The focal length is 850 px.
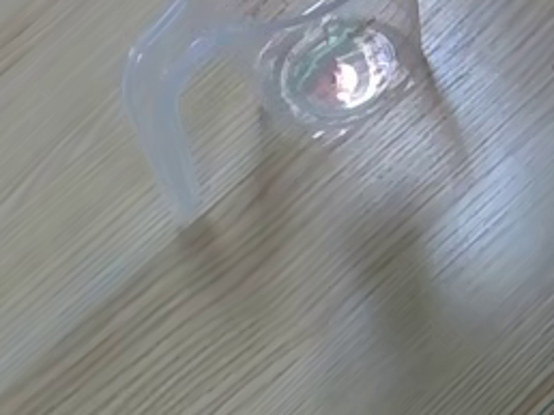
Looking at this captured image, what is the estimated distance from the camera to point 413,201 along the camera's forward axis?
0.339 metres

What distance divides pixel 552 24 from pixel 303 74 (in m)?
0.112

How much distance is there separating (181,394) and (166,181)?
0.281 feet

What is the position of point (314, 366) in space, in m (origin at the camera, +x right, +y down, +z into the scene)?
(0.014, 0.060, 0.318)

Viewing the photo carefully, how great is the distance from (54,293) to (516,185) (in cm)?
19.8

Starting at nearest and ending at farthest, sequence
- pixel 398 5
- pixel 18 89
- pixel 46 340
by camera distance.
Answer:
pixel 398 5
pixel 46 340
pixel 18 89

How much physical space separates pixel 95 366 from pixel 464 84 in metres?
0.192

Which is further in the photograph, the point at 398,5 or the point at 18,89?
the point at 18,89

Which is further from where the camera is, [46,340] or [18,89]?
[18,89]

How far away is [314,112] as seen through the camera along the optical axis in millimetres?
358

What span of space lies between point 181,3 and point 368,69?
77 mm

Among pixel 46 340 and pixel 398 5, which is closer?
pixel 398 5

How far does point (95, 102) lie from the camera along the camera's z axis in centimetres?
41.7

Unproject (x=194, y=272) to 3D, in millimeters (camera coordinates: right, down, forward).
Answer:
(-35, 27, 353)

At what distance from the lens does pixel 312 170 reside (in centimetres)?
36.0

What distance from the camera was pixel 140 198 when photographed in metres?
0.379

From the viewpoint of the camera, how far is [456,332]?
0.309 meters

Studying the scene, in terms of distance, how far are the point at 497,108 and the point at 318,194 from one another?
3.10 inches

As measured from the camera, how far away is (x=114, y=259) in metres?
0.368

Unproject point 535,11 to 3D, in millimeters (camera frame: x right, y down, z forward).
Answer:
(107, -82, 366)

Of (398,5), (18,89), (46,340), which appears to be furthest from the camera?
(18,89)

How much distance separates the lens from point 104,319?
1.162 feet

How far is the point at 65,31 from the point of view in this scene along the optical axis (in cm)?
45.0
